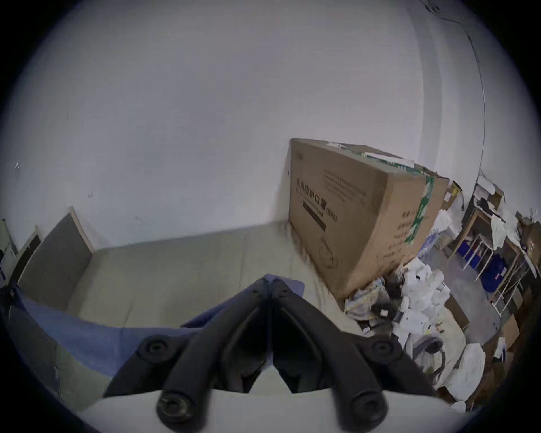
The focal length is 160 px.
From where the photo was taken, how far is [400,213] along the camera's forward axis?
1.215 ft

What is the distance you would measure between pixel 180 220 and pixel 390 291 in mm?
1067

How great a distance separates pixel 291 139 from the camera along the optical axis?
775 millimetres

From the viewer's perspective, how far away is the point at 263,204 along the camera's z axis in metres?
0.930

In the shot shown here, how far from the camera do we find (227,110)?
620mm

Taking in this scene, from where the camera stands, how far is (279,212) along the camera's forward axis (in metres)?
0.990

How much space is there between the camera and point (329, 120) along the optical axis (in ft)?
2.478

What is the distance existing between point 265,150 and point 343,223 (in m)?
0.528

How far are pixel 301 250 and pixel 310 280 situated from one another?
19.1cm

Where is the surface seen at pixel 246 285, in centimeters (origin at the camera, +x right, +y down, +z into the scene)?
(-9.5, 28.0, 60.9)

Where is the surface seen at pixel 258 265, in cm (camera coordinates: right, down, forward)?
(-5.2, 22.3, 70.4)

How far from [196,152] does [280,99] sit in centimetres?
47.7

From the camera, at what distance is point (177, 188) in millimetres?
744

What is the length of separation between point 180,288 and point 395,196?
826 millimetres

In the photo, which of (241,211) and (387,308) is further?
(241,211)

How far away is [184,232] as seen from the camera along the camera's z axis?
0.874 metres

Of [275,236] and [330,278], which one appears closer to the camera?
[330,278]

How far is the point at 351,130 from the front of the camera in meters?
0.805

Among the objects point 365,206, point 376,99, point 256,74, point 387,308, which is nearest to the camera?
point 365,206

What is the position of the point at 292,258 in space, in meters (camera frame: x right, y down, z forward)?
(0.102, 0.198, 0.744)

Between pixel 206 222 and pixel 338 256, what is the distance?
0.716 meters

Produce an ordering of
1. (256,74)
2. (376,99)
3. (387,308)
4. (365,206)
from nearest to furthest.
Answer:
(365,206), (387,308), (256,74), (376,99)
